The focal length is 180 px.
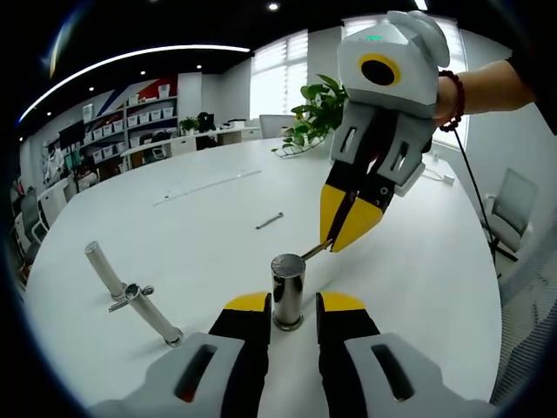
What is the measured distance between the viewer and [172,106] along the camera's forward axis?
368.7 centimetres

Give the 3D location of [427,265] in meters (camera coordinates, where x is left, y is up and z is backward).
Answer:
(-0.174, -0.067, -0.179)

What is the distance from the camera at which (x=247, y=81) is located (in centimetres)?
372.7

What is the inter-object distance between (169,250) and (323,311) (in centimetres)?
20.6

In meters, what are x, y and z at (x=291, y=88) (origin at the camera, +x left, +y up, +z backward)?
(-0.034, 2.357, -2.947)

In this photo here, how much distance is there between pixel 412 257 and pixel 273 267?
0.19 metres

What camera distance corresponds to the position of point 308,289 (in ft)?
0.53

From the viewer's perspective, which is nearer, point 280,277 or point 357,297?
point 280,277

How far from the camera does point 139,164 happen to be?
129.93 inches

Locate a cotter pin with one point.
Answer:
[117, 306]

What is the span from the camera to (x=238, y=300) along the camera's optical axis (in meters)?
0.09

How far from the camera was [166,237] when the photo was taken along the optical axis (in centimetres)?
21.9

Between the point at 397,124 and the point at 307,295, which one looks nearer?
the point at 397,124

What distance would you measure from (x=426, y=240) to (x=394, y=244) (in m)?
0.07

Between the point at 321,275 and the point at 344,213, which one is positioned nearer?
the point at 344,213

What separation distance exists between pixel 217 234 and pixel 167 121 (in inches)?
210.96

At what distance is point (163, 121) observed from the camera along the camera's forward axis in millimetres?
3634

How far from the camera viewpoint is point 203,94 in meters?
4.21
